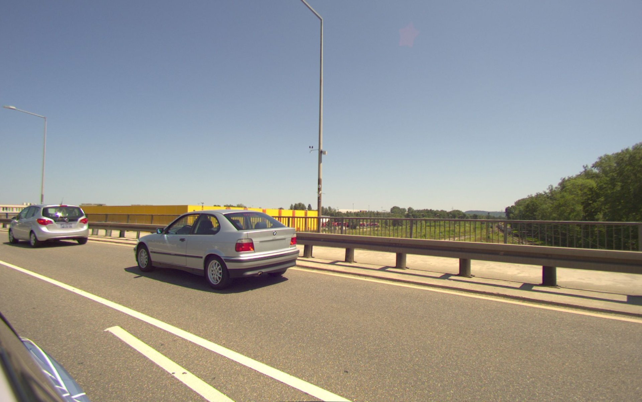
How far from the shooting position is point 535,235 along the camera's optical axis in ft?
26.0

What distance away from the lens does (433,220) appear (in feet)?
30.8

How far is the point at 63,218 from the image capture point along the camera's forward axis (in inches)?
474

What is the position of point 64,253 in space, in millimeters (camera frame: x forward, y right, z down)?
(10750, -8106, 1688)

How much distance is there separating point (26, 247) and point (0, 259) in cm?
362

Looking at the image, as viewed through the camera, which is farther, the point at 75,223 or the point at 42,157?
the point at 42,157

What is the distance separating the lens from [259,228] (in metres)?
5.42

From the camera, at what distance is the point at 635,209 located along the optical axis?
64.6 meters

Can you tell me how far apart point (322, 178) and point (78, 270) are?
7878mm

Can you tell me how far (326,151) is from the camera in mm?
12401

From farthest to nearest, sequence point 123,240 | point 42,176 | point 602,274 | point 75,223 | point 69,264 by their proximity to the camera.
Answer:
point 42,176
point 123,240
point 75,223
point 69,264
point 602,274

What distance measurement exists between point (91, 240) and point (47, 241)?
4.90 ft

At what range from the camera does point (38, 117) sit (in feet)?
86.5

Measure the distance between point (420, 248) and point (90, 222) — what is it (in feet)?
40.3

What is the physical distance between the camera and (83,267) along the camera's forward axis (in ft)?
26.7

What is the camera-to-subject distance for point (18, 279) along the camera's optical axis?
22.3ft

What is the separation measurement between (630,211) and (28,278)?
292ft

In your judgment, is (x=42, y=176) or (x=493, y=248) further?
(x=42, y=176)

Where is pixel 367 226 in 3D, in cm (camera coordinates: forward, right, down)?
(1078, 166, 83)

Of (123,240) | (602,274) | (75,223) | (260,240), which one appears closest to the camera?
(260,240)

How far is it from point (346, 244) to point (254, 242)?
10.0ft

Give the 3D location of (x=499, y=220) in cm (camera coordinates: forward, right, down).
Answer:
(842, 462, 51)
